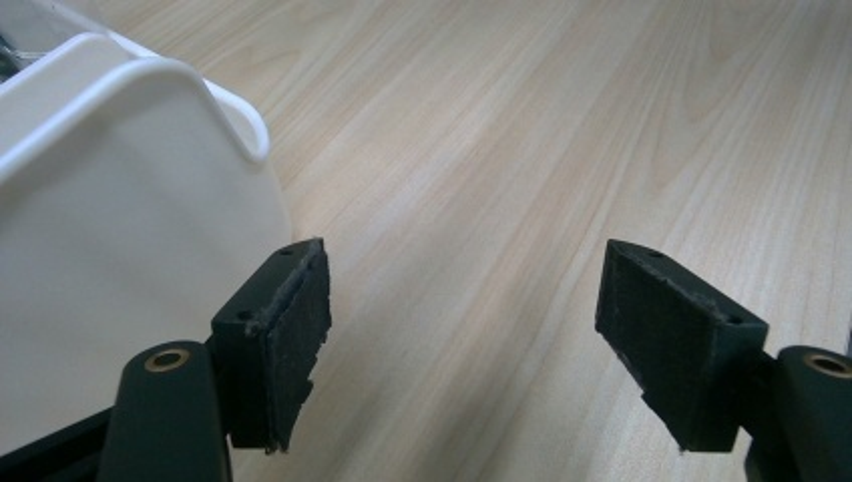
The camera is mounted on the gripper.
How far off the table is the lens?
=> 13.7 cm.
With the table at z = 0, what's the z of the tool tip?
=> 3.4 cm.
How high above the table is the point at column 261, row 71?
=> 0.0 cm.
